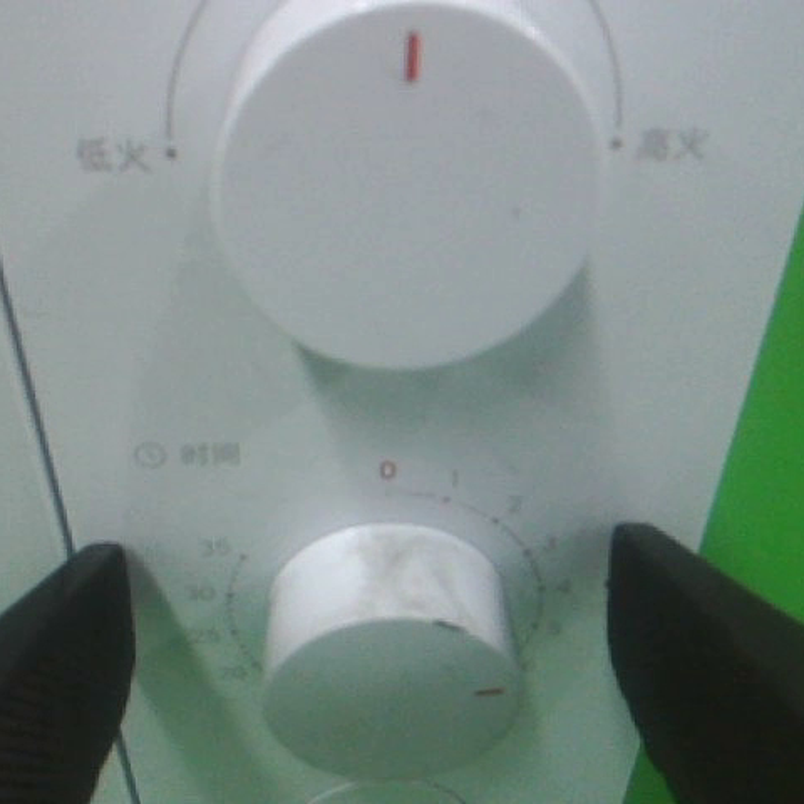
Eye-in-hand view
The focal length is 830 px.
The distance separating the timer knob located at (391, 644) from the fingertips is 0.01 m.
